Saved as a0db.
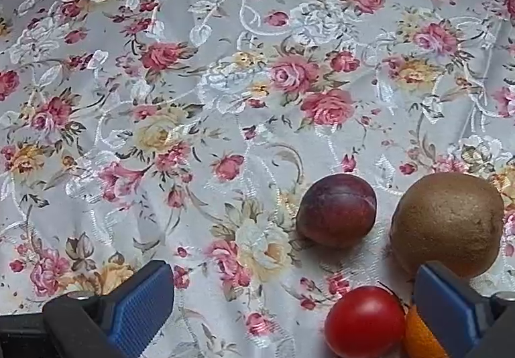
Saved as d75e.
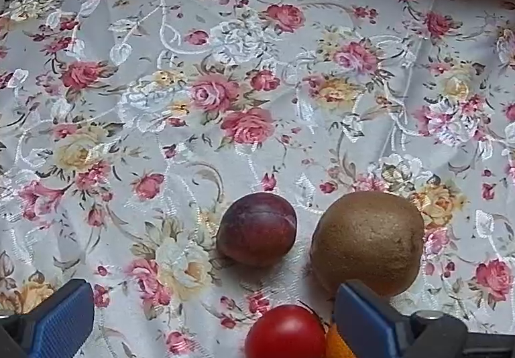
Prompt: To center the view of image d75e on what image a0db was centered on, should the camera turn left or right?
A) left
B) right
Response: A) left

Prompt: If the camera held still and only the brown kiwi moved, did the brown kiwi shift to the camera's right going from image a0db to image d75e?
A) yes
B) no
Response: B) no

